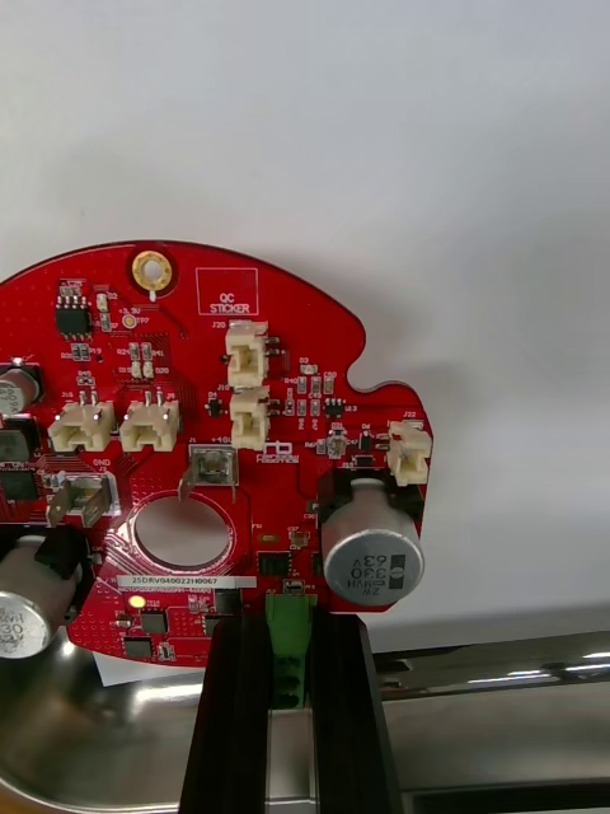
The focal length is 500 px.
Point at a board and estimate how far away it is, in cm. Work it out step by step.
Position in the image: (162, 328)
Endpoints: (31, 453), (428, 453)
Span in pixels = 428 - 31 = 397 px
Real span ≈ 7.3 cm
Depth = focal length · real span / span in pixels = 500 · 7.3 / 397 = 9.2 cm
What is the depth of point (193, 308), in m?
0.084
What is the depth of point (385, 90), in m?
0.089
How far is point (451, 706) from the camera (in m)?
0.130
